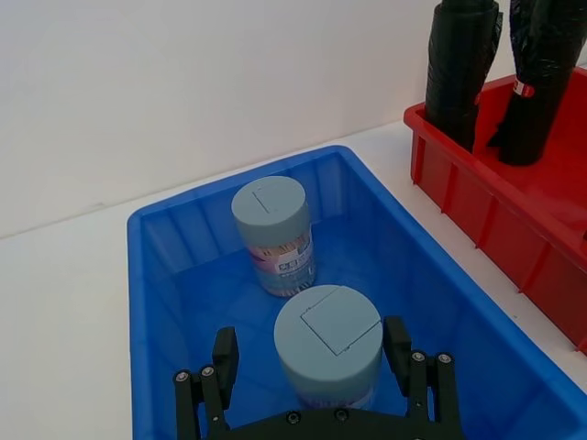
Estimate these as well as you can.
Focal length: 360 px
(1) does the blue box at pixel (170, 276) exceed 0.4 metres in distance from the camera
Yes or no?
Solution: No
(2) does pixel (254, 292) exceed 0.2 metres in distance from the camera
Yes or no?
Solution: Yes
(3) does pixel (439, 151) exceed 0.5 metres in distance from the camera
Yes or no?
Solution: No
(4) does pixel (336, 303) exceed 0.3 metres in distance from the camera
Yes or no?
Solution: No
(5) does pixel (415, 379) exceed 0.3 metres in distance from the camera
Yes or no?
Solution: No
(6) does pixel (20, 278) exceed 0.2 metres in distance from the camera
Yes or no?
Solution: Yes
